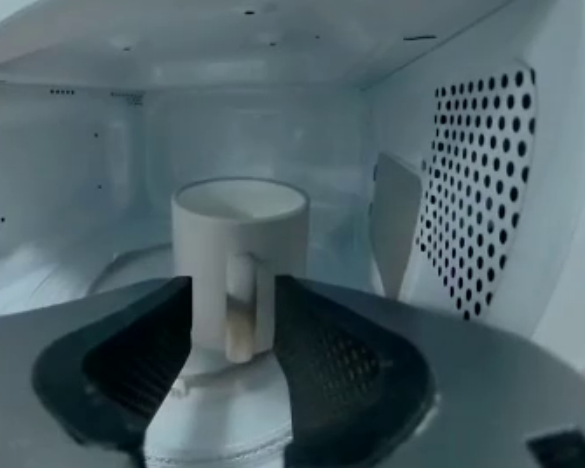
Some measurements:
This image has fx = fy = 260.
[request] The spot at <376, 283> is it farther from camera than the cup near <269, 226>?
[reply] Yes
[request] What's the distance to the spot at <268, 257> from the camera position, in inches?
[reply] About 4.8 in.
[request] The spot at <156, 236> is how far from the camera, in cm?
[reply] 27.9 cm or so.
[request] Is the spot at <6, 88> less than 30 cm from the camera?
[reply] Yes
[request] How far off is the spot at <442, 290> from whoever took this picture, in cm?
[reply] About 8.9 cm.
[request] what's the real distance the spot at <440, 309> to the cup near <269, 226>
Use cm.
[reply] approx 7.1 cm
